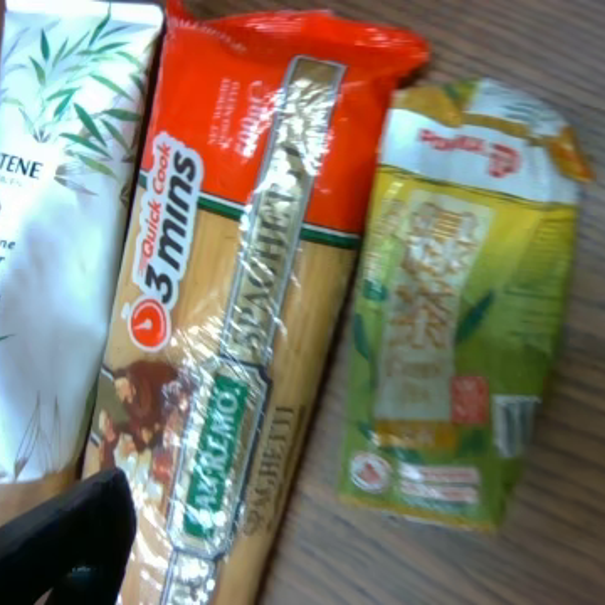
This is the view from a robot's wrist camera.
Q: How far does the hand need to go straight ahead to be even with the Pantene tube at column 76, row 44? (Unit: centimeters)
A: 13.5 cm
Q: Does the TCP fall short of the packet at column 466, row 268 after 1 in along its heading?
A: yes
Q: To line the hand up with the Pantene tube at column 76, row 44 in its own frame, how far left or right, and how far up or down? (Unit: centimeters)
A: 10.5 cm to the left, 7.4 cm up
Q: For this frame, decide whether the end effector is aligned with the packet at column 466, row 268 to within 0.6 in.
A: no
